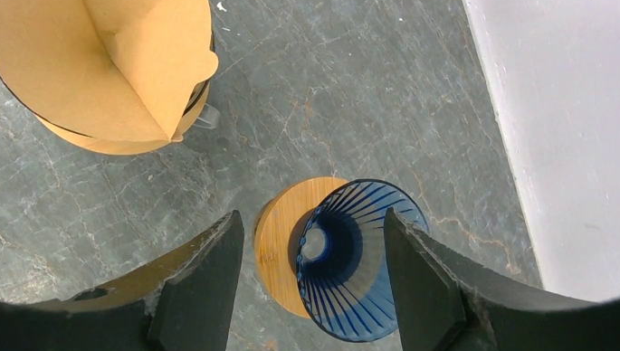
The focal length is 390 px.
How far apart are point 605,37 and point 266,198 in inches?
17.23

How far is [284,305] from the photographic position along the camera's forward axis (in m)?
0.26

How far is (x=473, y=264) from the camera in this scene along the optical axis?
0.09 metres

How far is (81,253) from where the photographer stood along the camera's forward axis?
33.4 centimetres

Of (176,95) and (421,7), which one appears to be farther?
(421,7)

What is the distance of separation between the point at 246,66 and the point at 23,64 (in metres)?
0.24

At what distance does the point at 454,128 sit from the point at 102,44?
44.0cm

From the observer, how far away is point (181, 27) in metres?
0.21

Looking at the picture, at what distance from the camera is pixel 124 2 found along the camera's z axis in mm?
229

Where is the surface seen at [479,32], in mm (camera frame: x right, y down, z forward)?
(246, -209, 562)

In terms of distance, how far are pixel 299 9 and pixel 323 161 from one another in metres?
0.17

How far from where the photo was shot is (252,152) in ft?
1.33

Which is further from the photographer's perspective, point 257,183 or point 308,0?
point 308,0

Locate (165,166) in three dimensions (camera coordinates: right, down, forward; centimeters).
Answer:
(-13.5, -0.9, 36.7)

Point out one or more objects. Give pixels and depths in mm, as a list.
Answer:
- coffee filter (98, 48): 250 mm
- dripper (370, 292): 271 mm

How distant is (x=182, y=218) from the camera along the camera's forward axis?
1.223 ft

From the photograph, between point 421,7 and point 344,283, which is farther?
point 421,7

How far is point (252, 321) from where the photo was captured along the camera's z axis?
1.316 ft
